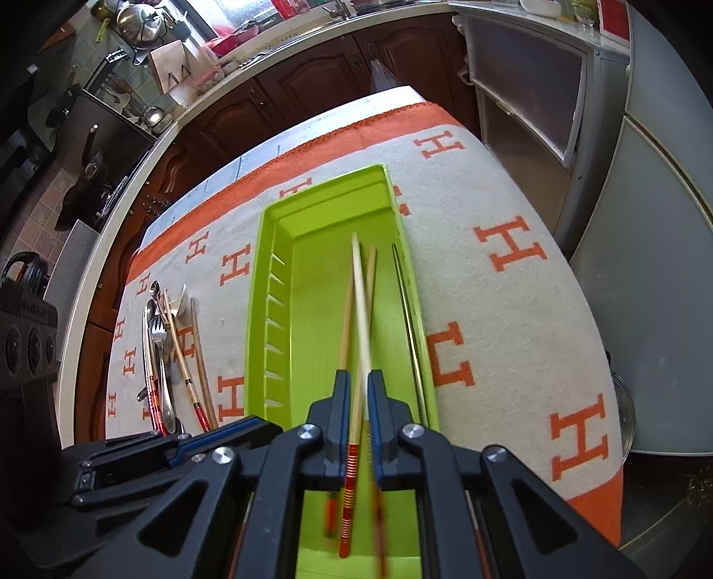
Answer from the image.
Which of point <474, 438> and point <484, 196> is at the front, depth-wise?
point <474, 438>

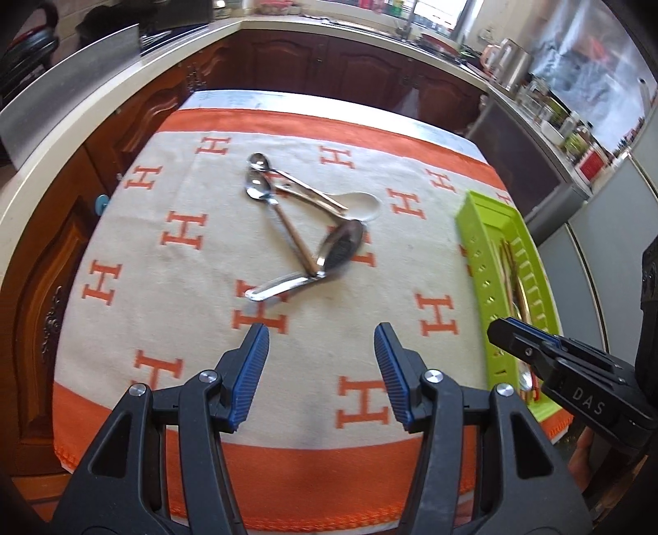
Which of point <362, 303> and point <269, 163> is at the front, depth-wise?
point <362, 303>

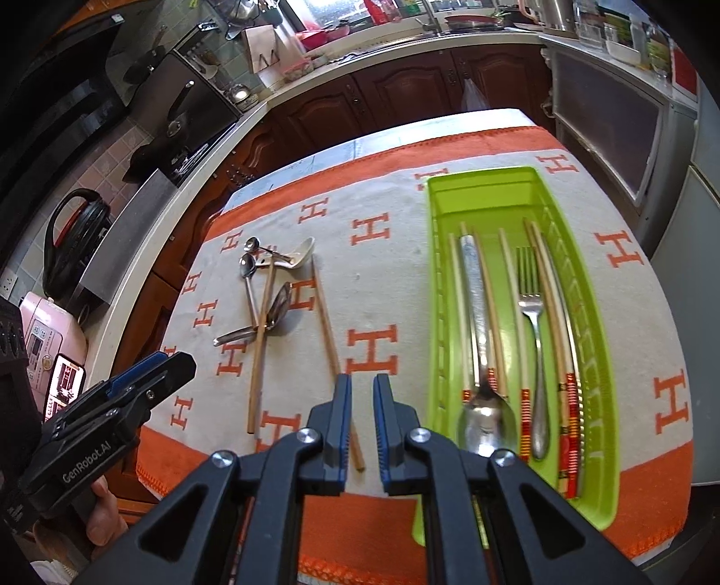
Which of point <403, 422> and point <418, 232> is at the front, depth-wise?
point <403, 422>

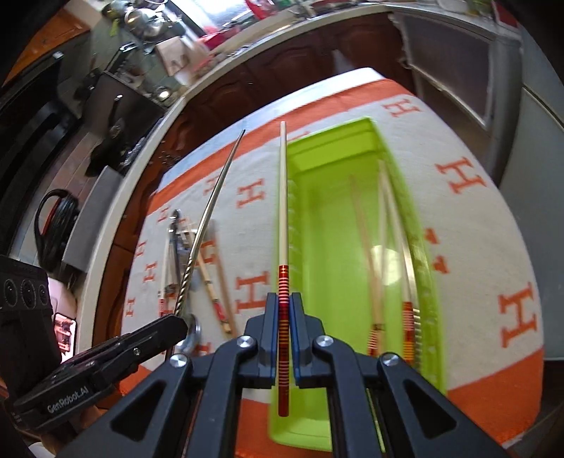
Which of point <237, 280> and point <206, 179> is at the front, depth-wise?
point <237, 280>

